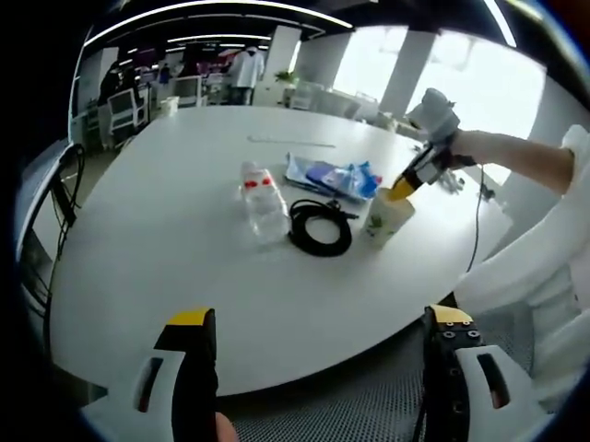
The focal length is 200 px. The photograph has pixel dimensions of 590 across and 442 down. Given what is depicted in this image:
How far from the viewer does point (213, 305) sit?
0.185 metres

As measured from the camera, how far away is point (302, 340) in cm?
18.5

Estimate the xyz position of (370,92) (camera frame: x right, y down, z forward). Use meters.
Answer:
(1.030, -2.496, 2.875)

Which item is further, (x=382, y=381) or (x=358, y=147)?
(x=358, y=147)

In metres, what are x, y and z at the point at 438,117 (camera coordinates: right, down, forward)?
(0.182, -0.162, 0.211)

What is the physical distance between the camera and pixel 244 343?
16.7 cm

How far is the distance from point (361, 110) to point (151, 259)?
2.495m

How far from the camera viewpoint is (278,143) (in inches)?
21.77

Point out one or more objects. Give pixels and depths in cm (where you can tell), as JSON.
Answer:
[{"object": "black coiled cable", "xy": [319, 226]}, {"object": "cup", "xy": [386, 214], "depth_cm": 28.4}]

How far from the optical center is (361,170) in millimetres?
437

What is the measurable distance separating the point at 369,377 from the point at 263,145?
56.9 centimetres

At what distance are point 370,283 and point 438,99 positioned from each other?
0.293 metres

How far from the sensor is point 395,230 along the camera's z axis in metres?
0.298

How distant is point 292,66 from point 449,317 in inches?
243.79

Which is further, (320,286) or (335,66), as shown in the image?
(335,66)

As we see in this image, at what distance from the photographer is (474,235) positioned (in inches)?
19.41

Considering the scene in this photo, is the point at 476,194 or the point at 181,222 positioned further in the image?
the point at 476,194

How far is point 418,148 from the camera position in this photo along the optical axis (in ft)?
3.835
